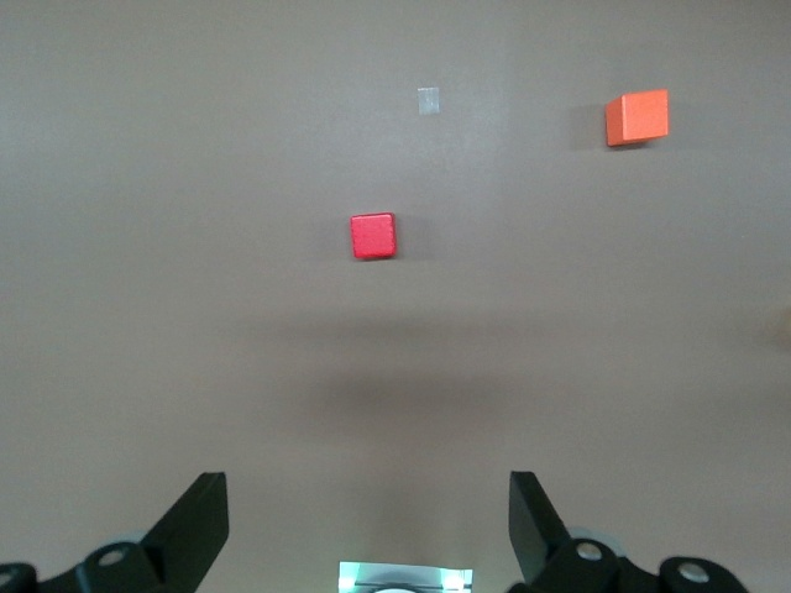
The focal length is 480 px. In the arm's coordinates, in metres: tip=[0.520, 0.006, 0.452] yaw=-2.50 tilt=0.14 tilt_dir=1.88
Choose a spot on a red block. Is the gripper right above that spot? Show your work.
Red block: at (372, 229)
Spot straight below the gripper: (407, 272)
Offset right in the picture: about -0.038 m
Offset up in the picture: about 0.058 m
Picture right, in the arm's axes = (cos(yaw), sin(yaw)) = (cos(-2.50), sin(-2.50)) = (-0.801, -0.598)
Picture up, in the arm's axes = (-sin(yaw), cos(yaw)) = (0.598, -0.801)
Move = offset right * picture right + offset up * picture up = -0.038 * (-0.801, -0.598) + 0.058 * (0.598, -0.801) = (0.065, -0.024) m
Goal = tip + move = (0.520, 0.006) + (0.065, -0.024) = (0.585, -0.018) m
Length of the move = sqrt(0.065^2 + (-0.024)^2) = 0.069 m
Lined up (within 0.02 m)? 0.069 >= 0.02, so no
